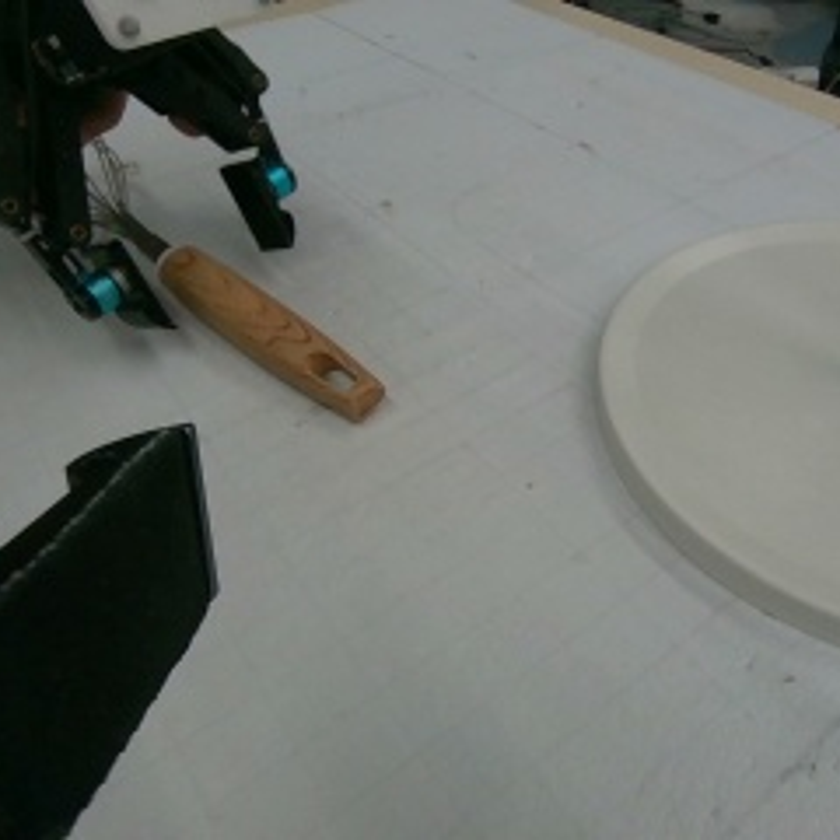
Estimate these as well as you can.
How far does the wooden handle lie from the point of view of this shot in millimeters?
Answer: About 288 millimetres
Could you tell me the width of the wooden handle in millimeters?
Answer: About 21 millimetres
